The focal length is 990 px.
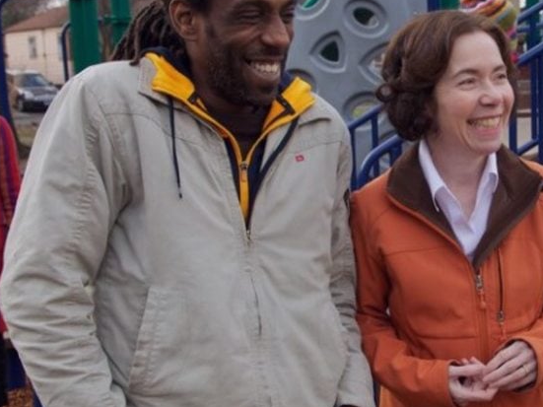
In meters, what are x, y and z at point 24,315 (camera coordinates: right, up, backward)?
(-0.39, -0.18, -1.60)

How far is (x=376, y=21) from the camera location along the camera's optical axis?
19.8ft

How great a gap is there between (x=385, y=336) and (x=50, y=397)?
2.34 ft

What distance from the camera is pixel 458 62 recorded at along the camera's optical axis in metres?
2.01

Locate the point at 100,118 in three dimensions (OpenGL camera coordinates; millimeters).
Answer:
(-276, 138, -1648)

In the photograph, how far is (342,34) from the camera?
594cm

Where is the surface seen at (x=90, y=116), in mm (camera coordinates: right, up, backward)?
(-291, 140, -1643)

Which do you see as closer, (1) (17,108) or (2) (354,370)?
(2) (354,370)

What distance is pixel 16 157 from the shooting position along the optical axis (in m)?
4.41

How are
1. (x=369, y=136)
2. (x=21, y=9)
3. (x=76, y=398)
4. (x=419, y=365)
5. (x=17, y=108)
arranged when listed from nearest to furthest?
1. (x=76, y=398)
2. (x=419, y=365)
3. (x=369, y=136)
4. (x=17, y=108)
5. (x=21, y=9)

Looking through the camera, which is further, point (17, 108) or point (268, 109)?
point (17, 108)

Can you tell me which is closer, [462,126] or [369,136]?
[462,126]

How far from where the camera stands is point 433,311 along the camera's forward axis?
1.97 meters

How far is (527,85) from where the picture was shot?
36.3 ft

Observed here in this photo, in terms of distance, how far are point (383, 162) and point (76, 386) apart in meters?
4.75

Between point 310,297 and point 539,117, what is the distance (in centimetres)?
250

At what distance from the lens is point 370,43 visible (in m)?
5.96

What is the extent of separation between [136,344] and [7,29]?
58.3 m

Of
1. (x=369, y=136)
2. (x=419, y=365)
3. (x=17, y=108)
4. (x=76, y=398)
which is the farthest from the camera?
(x=17, y=108)

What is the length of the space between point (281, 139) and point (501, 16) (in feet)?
14.5

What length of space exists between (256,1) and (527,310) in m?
0.84

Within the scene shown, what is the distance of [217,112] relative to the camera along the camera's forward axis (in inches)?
68.6

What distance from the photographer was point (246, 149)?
1.75 metres
